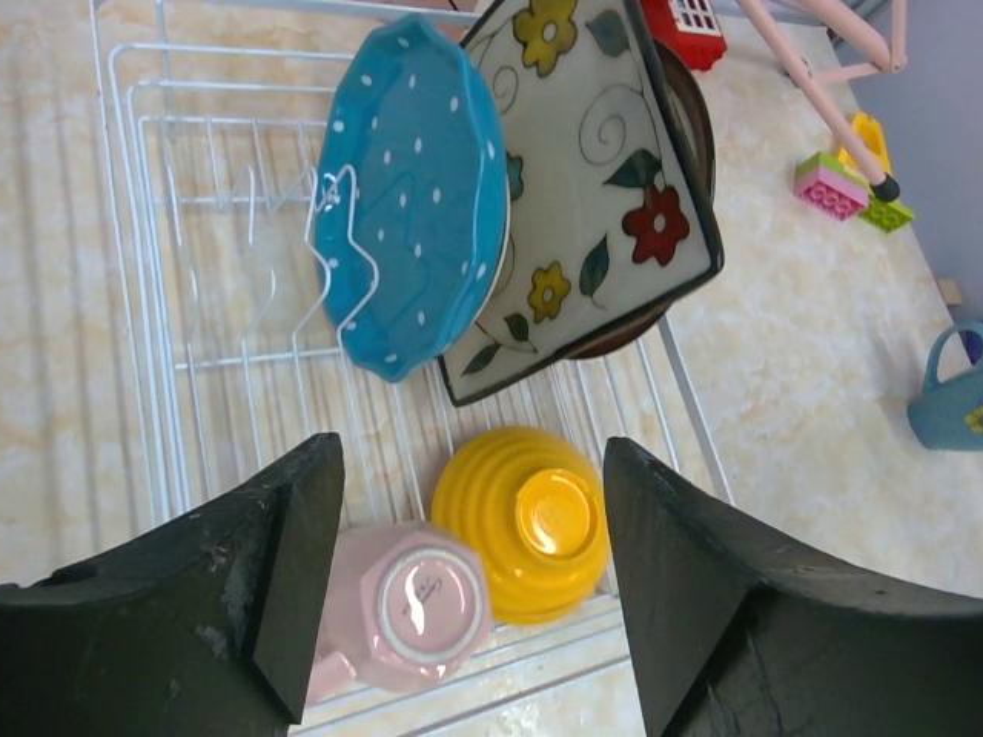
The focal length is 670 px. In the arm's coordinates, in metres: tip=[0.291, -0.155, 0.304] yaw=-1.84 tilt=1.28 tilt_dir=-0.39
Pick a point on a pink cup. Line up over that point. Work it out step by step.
Pink cup: pixel (406, 610)
Going straight down, the gripper lands at: (300, 569)
Offset right in the picture ~ 0.028 m
Offset up in the picture ~ -0.027 m
Picture right, in the arm's axes = (cos(yaw), sin(yaw)) = (cos(-1.84), sin(-1.84)) = (-0.266, -0.964)
Picture up, in the arm's axes = (-sin(yaw), cos(yaw)) = (0.964, -0.266)
Move = offset right * picture right + offset up * picture up = 0.028 * (-0.266, -0.964) + (-0.027) * (0.964, -0.266) = (-0.033, -0.020) m
Target = tip + move = (0.291, -0.155) + (-0.033, -0.020) = (0.258, -0.175) m
Distance to move = sqrt((-0.033)**2 + (-0.020)**2) = 0.039 m
Lined up before moving (within 0.02 m)? 0.039 >= 0.02, so no
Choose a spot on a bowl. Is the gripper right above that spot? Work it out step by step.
Bowl: pixel (518, 492)
Going straight down, the gripper lands at: (300, 569)
Offset right in the picture ~ 0.110 m
Offset up in the picture ~ 0.040 m
Picture right, in the arm's axes = (cos(yaw), sin(yaw)) = (cos(-1.84), sin(-1.84)) = (-0.266, -0.964)
Picture up, in the arm's axes = (-sin(yaw), cos(yaw)) = (0.964, -0.266)
Move = offset right * picture right + offset up * picture up = 0.110 * (-0.266, -0.964) + 0.040 * (0.964, -0.266) = (0.009, -0.117) m
Target = tip + move = (0.291, -0.155) + (0.009, -0.117) = (0.300, -0.272) m
Distance to move = sqrt(0.009**2 + (-0.117)**2) = 0.117 m
Lined up (within 0.02 m)? 0.117 >= 0.02, so no
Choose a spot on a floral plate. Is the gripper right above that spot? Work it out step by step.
Floral plate: pixel (613, 244)
Going straight down, the gripper lands at: (300, 569)
Offset right in the picture ~ 0.119 m
Offset up in the picture ~ 0.147 m
Picture right, in the arm's axes = (cos(yaw), sin(yaw)) = (cos(-1.84), sin(-1.84)) = (-0.266, -0.964)
Picture up, in the arm's axes = (-sin(yaw), cos(yaw)) = (0.964, -0.266)
Move = offset right * picture right + offset up * picture up = 0.119 * (-0.266, -0.964) + 0.147 * (0.964, -0.266) = (0.110, -0.154) m
Target = tip + move = (0.291, -0.155) + (0.110, -0.154) = (0.401, -0.309) m
Distance to move = sqrt(0.110**2 + (-0.154)**2) = 0.189 m
Lined up (within 0.02 m)? 0.189 >= 0.02, so no
